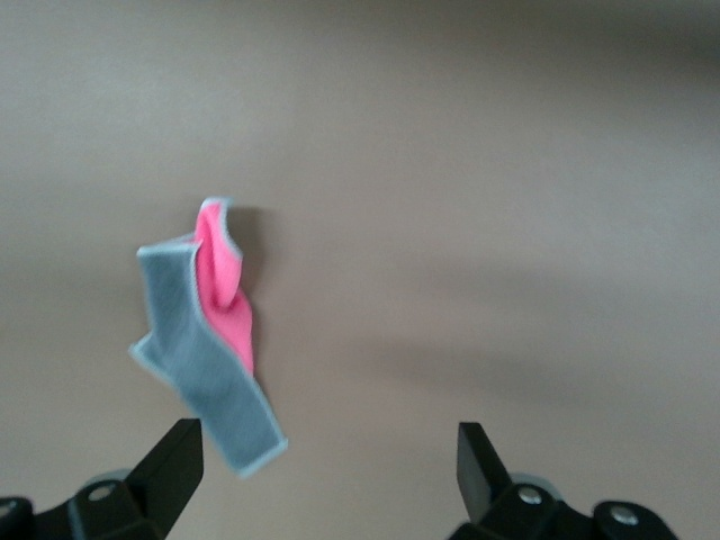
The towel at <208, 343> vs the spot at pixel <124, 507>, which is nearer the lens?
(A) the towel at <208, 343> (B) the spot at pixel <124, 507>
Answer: B
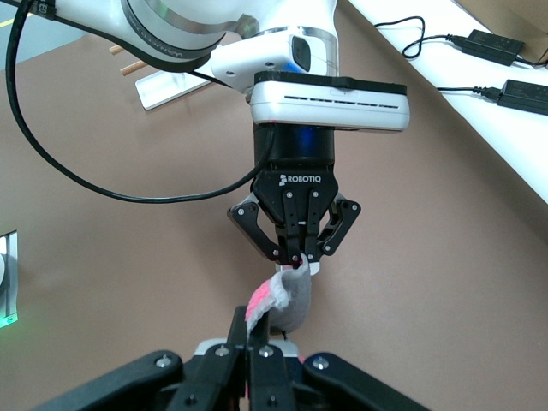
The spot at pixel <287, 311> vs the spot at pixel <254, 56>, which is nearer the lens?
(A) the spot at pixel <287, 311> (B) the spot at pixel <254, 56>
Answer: A
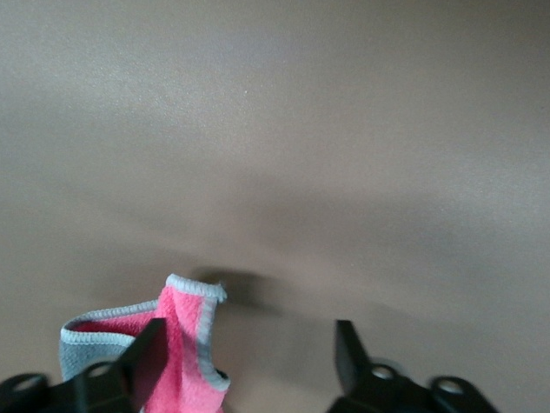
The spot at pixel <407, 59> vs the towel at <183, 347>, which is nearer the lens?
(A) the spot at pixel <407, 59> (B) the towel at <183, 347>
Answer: B
